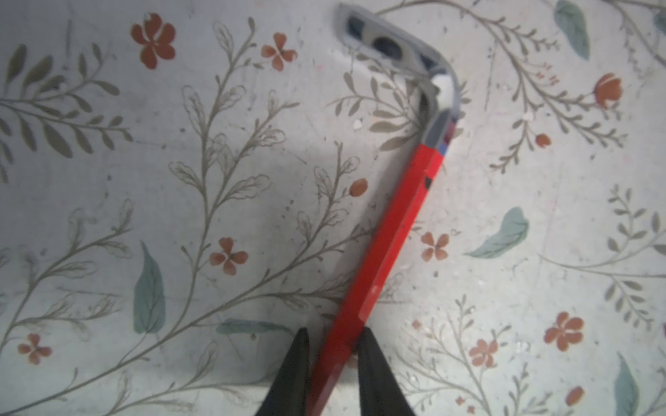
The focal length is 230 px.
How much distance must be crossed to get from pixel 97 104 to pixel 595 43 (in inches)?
7.49

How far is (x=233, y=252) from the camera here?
0.094 metres

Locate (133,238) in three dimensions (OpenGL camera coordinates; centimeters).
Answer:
(-7.9, -1.1, -9.2)

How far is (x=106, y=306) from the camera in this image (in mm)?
94

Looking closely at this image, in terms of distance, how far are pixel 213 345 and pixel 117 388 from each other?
4.4 cm

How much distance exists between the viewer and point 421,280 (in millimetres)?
97

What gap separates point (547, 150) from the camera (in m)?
0.093

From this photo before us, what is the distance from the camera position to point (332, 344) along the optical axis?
0.090m

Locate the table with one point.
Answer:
[144, 180]

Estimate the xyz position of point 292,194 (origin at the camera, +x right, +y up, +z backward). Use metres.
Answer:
(-0.016, 0.005, -0.092)

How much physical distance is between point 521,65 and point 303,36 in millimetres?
84

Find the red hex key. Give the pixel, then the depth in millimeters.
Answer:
(389, 234), 86 millimeters

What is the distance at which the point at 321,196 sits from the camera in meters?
0.093

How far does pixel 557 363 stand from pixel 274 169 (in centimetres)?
14.4

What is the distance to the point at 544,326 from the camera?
0.329 feet

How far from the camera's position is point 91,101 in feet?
0.285
